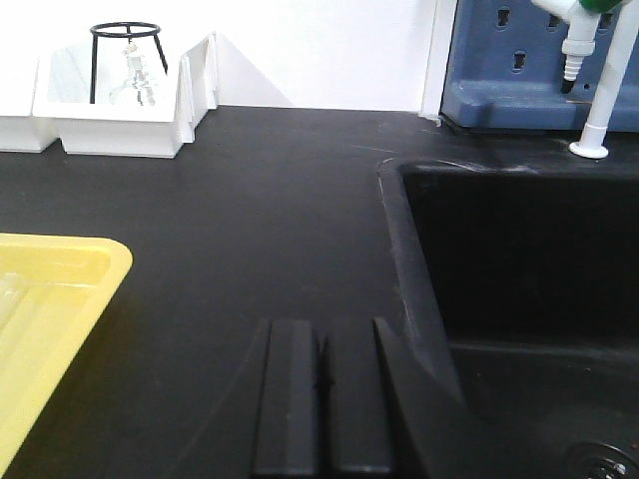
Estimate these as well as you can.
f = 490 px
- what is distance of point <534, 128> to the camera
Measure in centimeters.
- 65.7 cm.
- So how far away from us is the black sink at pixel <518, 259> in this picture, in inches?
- 24.8 in.
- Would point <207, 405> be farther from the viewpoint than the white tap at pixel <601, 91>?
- No.
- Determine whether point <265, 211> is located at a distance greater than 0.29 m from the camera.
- Yes.
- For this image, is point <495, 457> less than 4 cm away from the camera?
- No.
